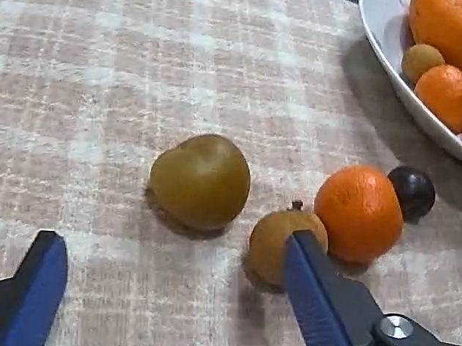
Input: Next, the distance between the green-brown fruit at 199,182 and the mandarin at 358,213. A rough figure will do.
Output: 0.06 m or so.
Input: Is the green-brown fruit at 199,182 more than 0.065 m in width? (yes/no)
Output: No.
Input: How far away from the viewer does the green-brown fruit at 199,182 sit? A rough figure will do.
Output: Depth: 0.14 m.
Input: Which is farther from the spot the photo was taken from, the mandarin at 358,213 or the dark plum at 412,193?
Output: The farther one is the dark plum.
